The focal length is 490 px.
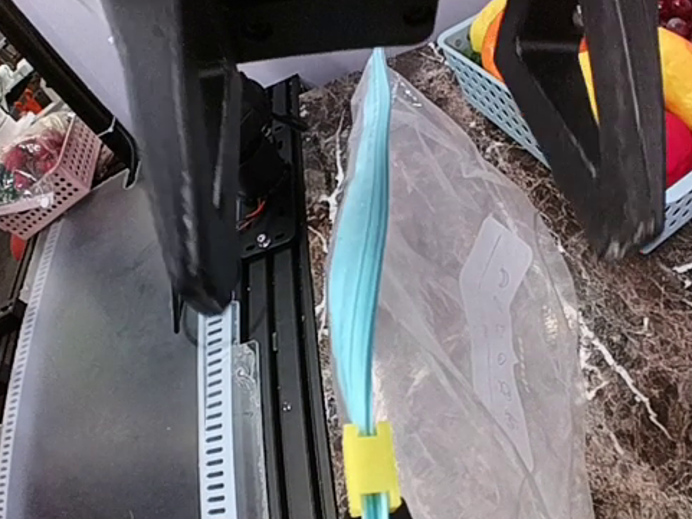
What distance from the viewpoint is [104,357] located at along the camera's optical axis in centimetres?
52.5

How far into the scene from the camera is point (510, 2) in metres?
0.101

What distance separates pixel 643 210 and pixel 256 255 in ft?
1.508

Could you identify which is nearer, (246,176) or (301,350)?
(301,350)

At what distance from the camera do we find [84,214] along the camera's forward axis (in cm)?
72.7

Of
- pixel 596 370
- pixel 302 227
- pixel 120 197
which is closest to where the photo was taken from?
pixel 596 370

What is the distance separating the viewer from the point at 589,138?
77 mm

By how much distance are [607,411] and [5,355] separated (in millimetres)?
781

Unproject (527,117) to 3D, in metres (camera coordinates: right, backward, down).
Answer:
(0.038, -0.097, -0.030)

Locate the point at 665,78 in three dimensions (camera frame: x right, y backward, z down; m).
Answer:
(0.235, -0.296, -0.137)

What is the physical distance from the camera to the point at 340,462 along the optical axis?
35.4 cm

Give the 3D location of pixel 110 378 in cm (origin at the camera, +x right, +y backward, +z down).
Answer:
(-26.7, -50.2, 13.2)

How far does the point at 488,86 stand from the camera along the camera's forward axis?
1.377 feet

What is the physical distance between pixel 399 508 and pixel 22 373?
697mm

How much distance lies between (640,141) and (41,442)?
0.652 metres

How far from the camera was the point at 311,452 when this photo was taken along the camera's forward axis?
373mm

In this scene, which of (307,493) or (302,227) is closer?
(307,493)

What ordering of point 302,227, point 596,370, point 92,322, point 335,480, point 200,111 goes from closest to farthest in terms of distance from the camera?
1. point 200,111
2. point 596,370
3. point 335,480
4. point 302,227
5. point 92,322

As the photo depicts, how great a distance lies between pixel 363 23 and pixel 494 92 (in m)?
0.342

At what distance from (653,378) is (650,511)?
0.093 metres

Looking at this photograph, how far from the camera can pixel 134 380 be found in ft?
1.592

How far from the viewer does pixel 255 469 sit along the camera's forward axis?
374 mm
